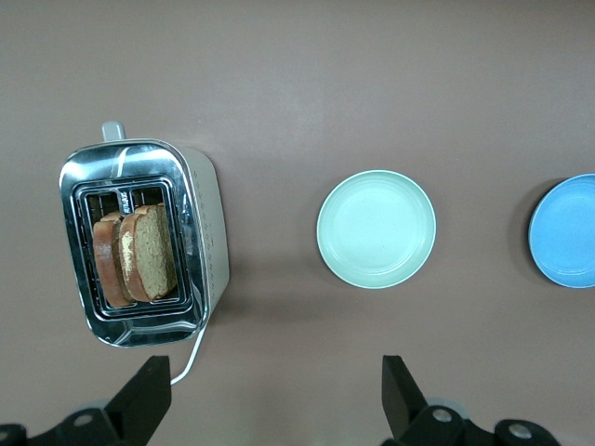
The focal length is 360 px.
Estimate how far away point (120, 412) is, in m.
0.113
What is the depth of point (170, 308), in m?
0.434
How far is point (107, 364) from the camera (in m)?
0.633
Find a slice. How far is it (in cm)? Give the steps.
Position in the image: (145, 243)
Opposite edges: (139, 207), (152, 300)
Span in pixels = √((152 - 139)² + (300 - 207)²) = 94 px
True span ≈ 10.6 cm
Distance = focal length × true span / span in pixels = 360 × 10.6 / 94 = 40.6 cm
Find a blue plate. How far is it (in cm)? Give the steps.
Position in the image: (562, 222)
Opposite edges: (561, 182), (561, 284)
Span in pixels = 284 - 182 = 102 px
True span ≈ 18.0 cm
Distance = focal length × true span / span in pixels = 360 × 18.0 / 102 = 63.5 cm
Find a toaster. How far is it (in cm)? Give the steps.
Position in the image: (121, 174)
Opposite edges: (132, 140), (163, 342)
Span in pixels = √((163 - 132)² + (342 - 140)²) = 204 px
True span ≈ 24.3 cm
Distance = focal length × true span / span in pixels = 360 × 24.3 / 204 = 42.9 cm
